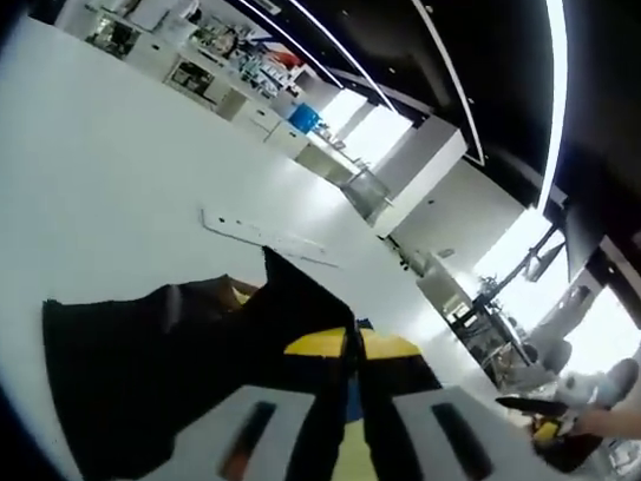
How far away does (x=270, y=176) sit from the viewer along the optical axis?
0.653 meters

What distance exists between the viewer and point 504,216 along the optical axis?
3964mm

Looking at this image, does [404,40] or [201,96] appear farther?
[201,96]

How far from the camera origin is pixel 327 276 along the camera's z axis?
0.453 metres

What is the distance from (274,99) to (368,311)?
289.4 cm

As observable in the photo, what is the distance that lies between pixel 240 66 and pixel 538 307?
793.2cm

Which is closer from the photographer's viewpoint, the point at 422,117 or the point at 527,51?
the point at 527,51

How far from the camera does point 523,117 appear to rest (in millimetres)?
2145

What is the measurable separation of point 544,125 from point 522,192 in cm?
231.8

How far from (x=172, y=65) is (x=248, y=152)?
1861mm

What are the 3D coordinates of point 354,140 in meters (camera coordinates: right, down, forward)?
(0.817, -2.480, 5.819)

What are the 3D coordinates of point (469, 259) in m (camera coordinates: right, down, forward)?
(2.900, 0.424, 4.270)

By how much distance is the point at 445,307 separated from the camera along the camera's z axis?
222.2 cm

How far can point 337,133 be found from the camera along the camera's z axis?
5776 mm

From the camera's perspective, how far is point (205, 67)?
167.0 centimetres

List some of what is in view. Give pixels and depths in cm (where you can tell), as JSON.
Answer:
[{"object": "thin white strip", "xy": [263, 236], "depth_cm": 40.4}, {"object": "white desk", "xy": [92, 173]}]

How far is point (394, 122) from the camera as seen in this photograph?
542.5 centimetres

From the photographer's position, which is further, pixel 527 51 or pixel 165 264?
pixel 527 51
